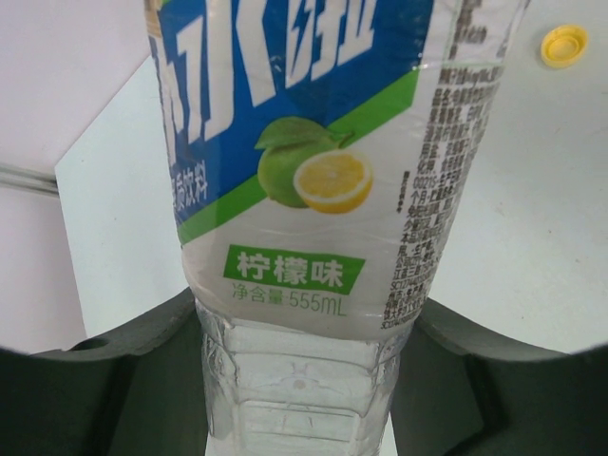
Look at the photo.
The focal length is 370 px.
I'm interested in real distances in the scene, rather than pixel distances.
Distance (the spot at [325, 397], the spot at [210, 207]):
5.7 centimeters
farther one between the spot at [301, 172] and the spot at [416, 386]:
the spot at [416, 386]
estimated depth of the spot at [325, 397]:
9.5 centimeters
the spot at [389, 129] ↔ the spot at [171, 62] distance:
3.9 centimeters
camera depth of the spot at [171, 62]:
6.3 centimeters
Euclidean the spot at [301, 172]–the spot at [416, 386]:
6.0 centimeters
